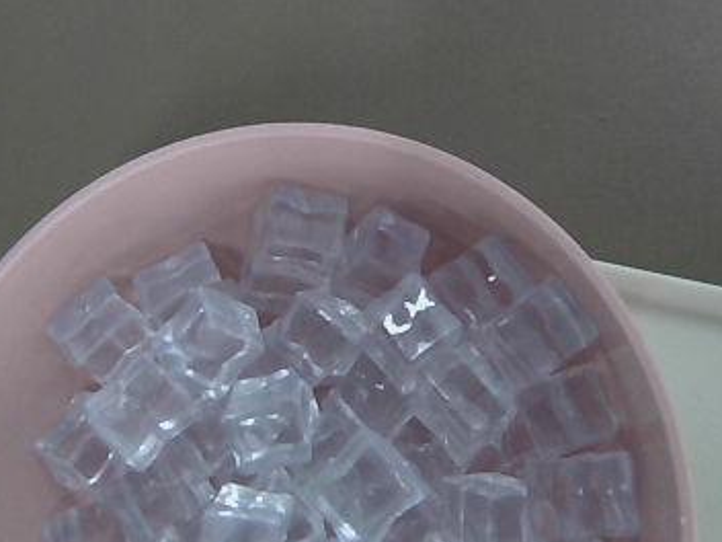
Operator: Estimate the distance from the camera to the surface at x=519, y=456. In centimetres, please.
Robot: 25.7 cm.
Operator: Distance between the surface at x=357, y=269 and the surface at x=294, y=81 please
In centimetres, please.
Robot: 11.3 cm.
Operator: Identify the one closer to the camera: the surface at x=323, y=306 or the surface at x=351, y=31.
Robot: The surface at x=323, y=306.
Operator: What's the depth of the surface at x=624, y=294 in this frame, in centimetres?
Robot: 31.5 cm.
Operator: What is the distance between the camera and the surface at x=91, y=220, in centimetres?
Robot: 26.4 cm.
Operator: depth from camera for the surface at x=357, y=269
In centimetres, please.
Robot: 27.6 cm.
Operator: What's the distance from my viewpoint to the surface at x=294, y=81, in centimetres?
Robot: 35.9 cm.
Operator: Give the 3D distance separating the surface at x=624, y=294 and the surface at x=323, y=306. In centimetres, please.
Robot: 10.7 cm.
